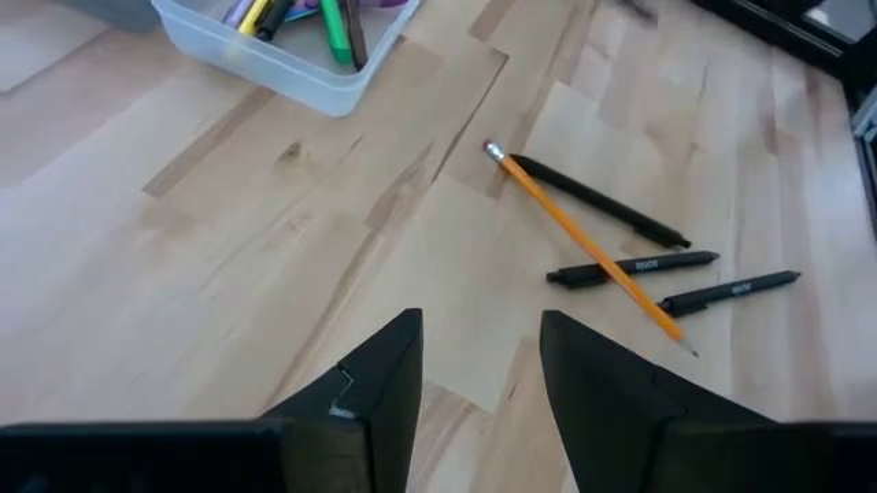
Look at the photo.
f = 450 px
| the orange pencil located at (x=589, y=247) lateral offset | 8.3cm to the right |
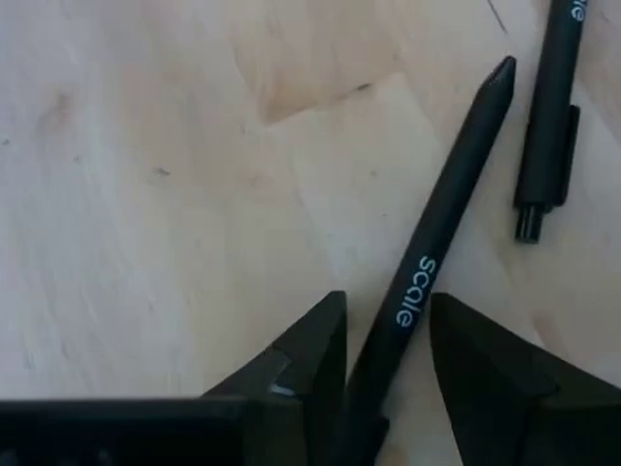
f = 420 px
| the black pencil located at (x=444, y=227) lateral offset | 1.2cm to the right |
